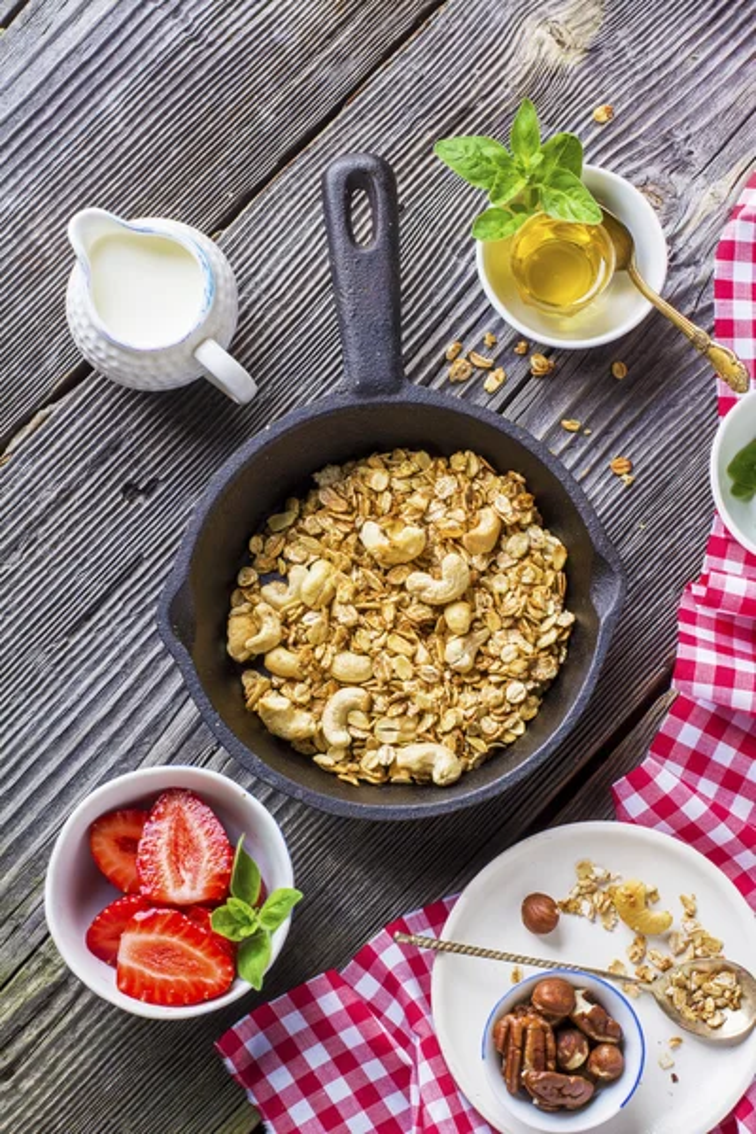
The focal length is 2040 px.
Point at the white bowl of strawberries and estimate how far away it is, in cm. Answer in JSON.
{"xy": [171, 893], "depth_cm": 78.7}
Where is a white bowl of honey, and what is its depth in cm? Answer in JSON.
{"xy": [575, 271], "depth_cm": 82.9}
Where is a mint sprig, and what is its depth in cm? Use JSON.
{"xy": [522, 176], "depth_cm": 80.0}
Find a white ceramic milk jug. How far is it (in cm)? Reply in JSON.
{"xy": [154, 303], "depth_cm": 79.7}
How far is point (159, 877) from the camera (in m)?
0.788
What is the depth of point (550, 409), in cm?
84.5
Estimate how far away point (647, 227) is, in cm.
82.3
